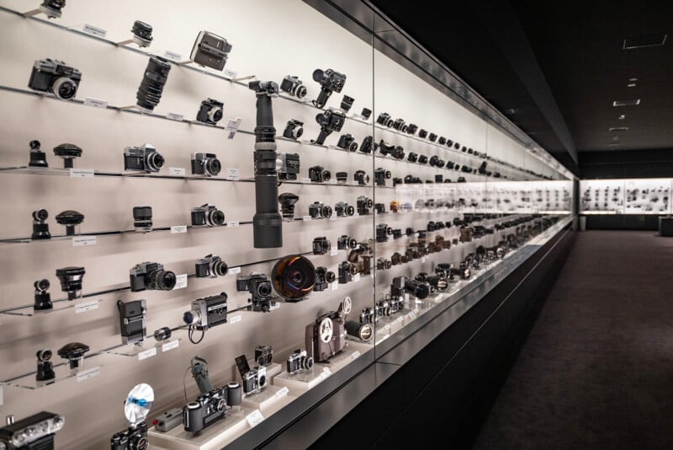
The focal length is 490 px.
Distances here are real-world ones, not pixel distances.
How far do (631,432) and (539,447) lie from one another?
79 cm

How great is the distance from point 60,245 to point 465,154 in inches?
193

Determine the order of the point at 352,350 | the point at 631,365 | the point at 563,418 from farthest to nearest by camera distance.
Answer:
the point at 631,365, the point at 563,418, the point at 352,350

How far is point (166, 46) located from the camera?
2.24m

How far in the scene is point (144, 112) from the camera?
2.07m

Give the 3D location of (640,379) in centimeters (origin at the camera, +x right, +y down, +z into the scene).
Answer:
(293, 149, 473)

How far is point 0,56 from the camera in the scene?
164 centimetres

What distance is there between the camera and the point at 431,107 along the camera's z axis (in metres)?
5.12

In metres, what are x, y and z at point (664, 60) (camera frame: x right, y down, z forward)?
(4.68, -2.35, 7.02)

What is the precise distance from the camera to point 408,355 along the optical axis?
274cm

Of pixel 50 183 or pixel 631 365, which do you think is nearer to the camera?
pixel 50 183

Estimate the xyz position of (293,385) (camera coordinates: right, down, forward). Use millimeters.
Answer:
(-224, 830, 2543)

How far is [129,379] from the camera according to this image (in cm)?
211

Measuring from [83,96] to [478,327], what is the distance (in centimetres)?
323

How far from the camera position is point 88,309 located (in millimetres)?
1820

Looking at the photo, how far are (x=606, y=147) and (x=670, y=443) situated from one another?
18.9 m

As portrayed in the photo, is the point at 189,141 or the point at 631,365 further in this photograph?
the point at 631,365

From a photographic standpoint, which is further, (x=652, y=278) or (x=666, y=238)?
(x=666, y=238)

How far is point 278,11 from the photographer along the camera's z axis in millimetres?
2984

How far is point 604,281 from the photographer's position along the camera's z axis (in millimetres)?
10016

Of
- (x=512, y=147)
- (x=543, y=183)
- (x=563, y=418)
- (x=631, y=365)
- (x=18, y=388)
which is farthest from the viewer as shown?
(x=543, y=183)

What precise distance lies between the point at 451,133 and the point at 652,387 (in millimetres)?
3190

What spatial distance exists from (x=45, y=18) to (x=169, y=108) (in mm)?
620
